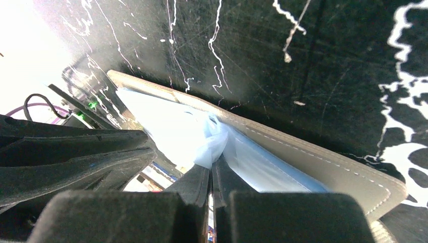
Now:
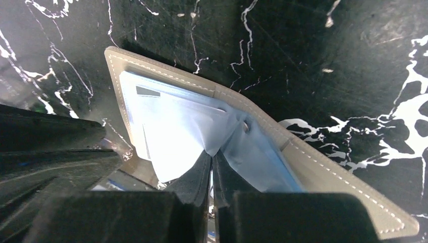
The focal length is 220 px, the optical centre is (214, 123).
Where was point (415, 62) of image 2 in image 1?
[390, 108]
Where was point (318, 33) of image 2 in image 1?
[280, 67]
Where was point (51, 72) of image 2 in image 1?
[93, 75]
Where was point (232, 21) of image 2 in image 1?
[203, 49]
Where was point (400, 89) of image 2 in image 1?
[381, 133]
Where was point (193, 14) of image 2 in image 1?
[171, 41]
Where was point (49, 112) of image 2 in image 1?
[100, 103]
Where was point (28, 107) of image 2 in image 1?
[87, 98]
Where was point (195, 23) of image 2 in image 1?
[175, 48]
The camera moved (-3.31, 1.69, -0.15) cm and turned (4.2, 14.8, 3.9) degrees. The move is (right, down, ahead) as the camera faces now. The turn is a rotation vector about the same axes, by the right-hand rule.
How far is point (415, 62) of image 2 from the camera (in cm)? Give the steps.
Match in image 1: (390, 108)
Lens distortion: small
Without the rotation = (390, 108) rotated by (-4.2, -14.8, -3.9) degrees = (310, 117)
Parallax in x = 310 - 415 = -105 px
Pixels from centre = 310 - 214 = 96 px
Depth = (focal length * move right - pixels from centre * move ahead) / parallax = (220 * (-3.31) - 96 * (-0.15)) / (-105) = (-728.2 - (-14.4)) / (-105) = -713.8 / (-105) = 6.8 cm
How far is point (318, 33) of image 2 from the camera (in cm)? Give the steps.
Match in image 1: (280, 67)
Lens distortion: small
Without the rotation = (280, 67) rotated by (-4.2, -14.8, -3.9) degrees = (218, 84)
Parallax in x = 218 - 318 = -100 px
Pixels from centre = 218 - 214 = 4 px
Depth = (focal length * move right - pixels from centre * move ahead) / parallax = (220 * (-3.31) - 4 * (-0.15)) / (-100) = (-728.2 - (-0.6)) / (-100) = -727.6 / (-100) = 7.3 cm
